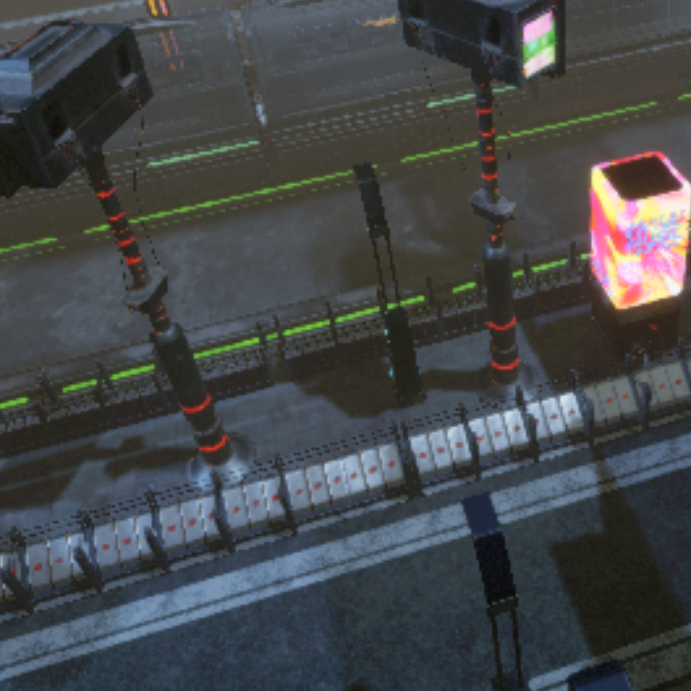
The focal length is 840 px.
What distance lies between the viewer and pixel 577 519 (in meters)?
16.0

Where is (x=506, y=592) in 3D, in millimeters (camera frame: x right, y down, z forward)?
(1923, 2786, 10061)

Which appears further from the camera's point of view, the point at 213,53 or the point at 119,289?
the point at 213,53

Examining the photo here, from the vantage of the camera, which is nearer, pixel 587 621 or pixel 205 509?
pixel 587 621

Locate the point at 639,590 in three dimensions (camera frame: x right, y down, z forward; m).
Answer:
(5.22, 4.21, 14.88)

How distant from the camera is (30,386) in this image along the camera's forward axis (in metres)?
22.0

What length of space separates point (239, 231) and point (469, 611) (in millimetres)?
14566

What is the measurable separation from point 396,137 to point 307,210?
3.61 meters

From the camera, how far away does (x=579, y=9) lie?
913 inches

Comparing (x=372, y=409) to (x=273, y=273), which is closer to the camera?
(x=372, y=409)

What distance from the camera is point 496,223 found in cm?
1504

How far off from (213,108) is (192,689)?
1667 cm

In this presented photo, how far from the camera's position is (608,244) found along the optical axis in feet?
71.5

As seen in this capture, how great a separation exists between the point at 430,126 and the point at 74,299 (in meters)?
11.4

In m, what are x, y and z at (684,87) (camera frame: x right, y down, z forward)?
(11.60, -8.82, 26.38)

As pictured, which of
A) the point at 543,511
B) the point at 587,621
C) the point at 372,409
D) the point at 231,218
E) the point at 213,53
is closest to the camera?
the point at 587,621

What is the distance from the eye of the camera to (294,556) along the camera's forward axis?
55.2 ft

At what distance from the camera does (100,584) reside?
56.1 ft

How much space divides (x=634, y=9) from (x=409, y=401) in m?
16.0

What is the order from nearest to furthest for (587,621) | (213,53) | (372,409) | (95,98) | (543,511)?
(95,98), (587,621), (543,511), (372,409), (213,53)

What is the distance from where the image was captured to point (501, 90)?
2450 cm

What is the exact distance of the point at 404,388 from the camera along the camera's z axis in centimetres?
1833

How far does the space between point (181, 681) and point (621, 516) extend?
8170 mm
